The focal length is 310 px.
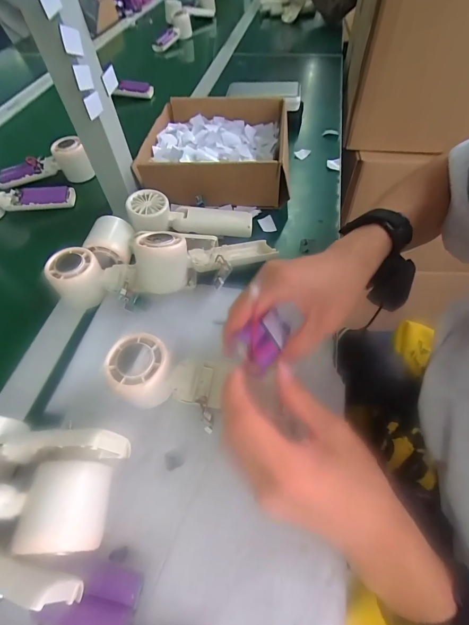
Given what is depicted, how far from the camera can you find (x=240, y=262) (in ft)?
1.206

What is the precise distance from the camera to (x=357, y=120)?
2.079ft

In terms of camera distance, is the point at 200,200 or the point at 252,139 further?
the point at 252,139

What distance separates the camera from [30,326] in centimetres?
78.5

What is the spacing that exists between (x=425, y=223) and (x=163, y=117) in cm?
42.0

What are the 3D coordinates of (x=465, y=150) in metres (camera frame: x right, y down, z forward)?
(0.230, -0.161, 0.309)

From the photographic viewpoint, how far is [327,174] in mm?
514

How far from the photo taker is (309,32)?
1.034m

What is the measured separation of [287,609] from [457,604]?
4.11 inches

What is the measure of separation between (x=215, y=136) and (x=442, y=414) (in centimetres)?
49.6

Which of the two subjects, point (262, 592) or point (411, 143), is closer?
point (262, 592)

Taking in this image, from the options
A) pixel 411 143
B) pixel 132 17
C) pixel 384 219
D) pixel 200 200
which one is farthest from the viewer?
pixel 132 17

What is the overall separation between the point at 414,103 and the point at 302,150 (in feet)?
0.768

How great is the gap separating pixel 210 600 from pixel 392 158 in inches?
30.44

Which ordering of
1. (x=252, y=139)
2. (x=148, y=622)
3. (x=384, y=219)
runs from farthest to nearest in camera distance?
(x=252, y=139) > (x=384, y=219) > (x=148, y=622)

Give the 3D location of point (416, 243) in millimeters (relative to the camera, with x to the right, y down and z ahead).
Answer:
(210, -79, 358)

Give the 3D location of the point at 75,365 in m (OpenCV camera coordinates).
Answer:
(-0.169, 0.057, 0.330)

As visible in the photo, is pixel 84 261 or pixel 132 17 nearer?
pixel 84 261

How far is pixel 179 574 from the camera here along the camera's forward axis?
223 mm

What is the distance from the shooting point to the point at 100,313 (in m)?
0.365

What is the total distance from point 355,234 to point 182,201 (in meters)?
0.274

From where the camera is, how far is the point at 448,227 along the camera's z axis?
1.076 feet

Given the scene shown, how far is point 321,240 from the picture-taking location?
0.425 metres
